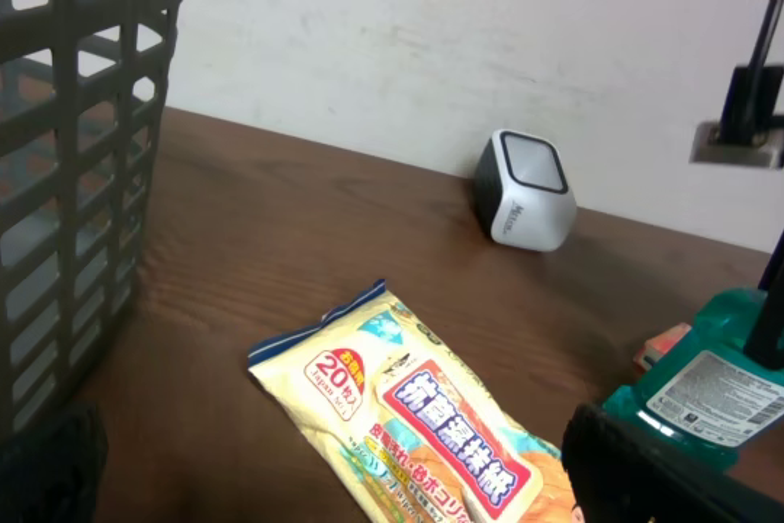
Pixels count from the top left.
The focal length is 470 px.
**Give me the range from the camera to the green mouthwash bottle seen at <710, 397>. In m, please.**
That's 0.272 meters.

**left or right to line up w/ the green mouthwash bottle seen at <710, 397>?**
Confirmed: right.

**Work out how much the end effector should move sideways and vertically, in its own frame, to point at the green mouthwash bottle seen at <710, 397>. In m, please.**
It's 0.222 meters right and 0.118 meters down.

